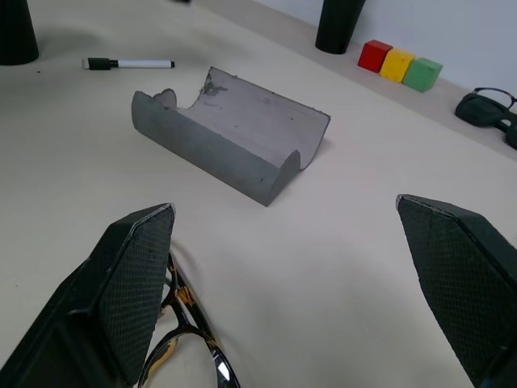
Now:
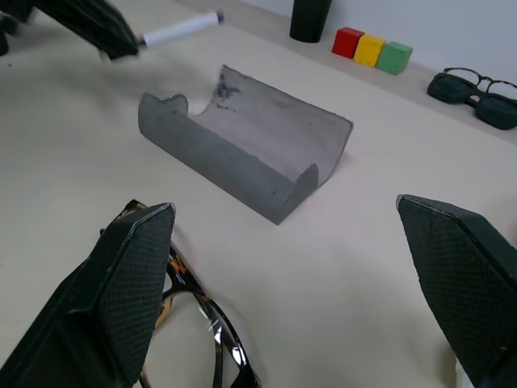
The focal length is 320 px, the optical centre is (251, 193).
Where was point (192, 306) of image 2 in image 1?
[197, 344]
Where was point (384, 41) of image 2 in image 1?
[412, 57]
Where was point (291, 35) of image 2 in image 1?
[316, 45]
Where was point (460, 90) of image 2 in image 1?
[490, 112]
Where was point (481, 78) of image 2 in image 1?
[513, 101]
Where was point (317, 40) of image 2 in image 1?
[343, 52]
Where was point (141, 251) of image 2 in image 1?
on the gripper
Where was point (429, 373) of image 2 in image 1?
out of view
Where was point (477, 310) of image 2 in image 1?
on the gripper
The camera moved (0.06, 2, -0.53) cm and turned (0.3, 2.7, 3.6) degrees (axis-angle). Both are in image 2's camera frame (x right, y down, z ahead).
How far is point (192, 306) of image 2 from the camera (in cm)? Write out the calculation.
In image 1: (197, 344)
Lens distortion: small
With the camera's turn undone = (197, 344) rotated by (-0.3, -2.7, -3.6) degrees = (191, 351)
Shift in y = 351 - 306 = 45 px
Pixels from centre = 351 - 193 = 158 px
Depth = (focal length · move down - pixels from centre · move ahead) / shift = (320 · 2 - 158 · (-0.53)) / 45 = (640 - (-83.74)) / 45 = 723.74 / 45 = 16.1 cm
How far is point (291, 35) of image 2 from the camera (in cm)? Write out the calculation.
In image 1: (316, 45)
Lens distortion: small
With the camera's turn undone = (316, 45) rotated by (-0.3, -2.7, -3.6) degrees = (291, 45)
Shift in y = 45 - 35 = 10 px
Pixels from centre = 45 - 193 = -148 px
Depth = (focal length · move down - pixels from centre · move ahead) / shift = (320 · 2 - (-148) · (-0.53)) / 10 = (640 - 78.44) / 10 = 561.56 / 10 = 56.2 cm
